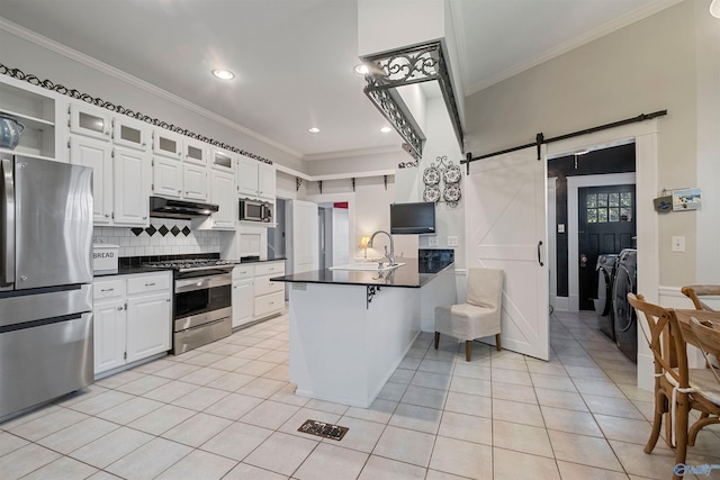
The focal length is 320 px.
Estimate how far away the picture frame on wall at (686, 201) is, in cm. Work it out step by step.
Edge pixels: (672, 199), (701, 199)
Actual span: about 21.3 cm
Span in pixels = 701 - 672 = 29 px
Depth = focal length * actual span / span in pixels = 320 * 21.3 / 29 = 235.0 cm
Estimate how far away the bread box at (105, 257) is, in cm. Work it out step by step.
Edge pixels: (104, 243), (104, 275)
Actual span: about 28.7 cm
Span in pixels = 275 - 243 = 32 px
Depth = focal length * actual span / span in pixels = 320 * 28.7 / 32 = 287.0 cm
